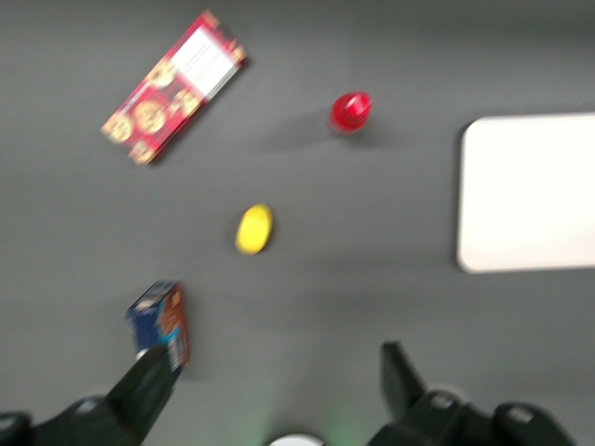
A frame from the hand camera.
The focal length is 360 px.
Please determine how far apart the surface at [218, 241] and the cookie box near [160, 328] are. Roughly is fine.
17 centimetres.

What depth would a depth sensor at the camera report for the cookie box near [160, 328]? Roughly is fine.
55 centimetres.

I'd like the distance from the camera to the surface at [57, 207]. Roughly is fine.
62 centimetres.

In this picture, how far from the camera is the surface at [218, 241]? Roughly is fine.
64 centimetres.

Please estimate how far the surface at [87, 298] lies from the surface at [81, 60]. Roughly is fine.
41 centimetres.

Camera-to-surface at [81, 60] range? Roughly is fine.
58 centimetres.

